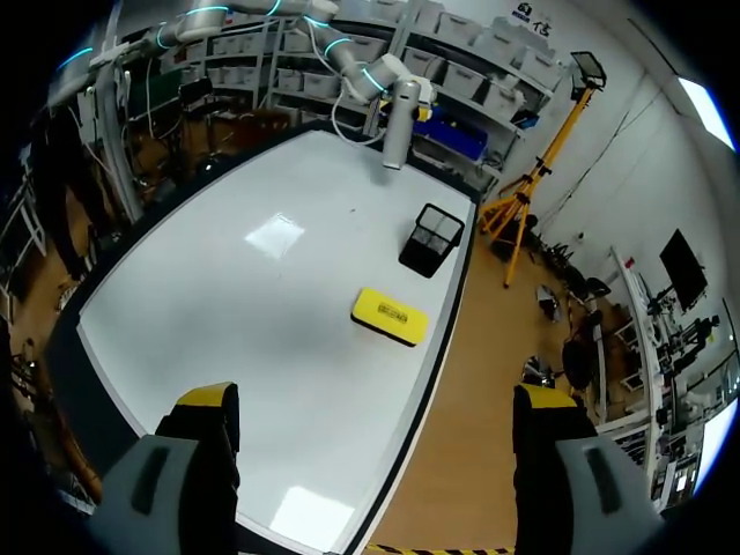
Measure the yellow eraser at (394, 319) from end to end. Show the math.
True size ≈ 10.8 cm
Opposite edges: (357, 302), (424, 333)
Apparent size = sqrt((424 - 357)^2 + (333 - 302)^2) = 74 px
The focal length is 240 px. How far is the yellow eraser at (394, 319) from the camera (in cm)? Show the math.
Distance = focal length * true size / apparent size = 240 * 10.8 / 74 = 35.0 cm
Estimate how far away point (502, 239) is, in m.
1.89
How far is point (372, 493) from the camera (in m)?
0.22
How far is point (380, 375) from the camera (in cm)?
32.0
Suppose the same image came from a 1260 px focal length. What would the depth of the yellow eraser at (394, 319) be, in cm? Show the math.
Distance = focal length * true size / apparent size = 1260 * 10.8 / 74 = 183.9 cm
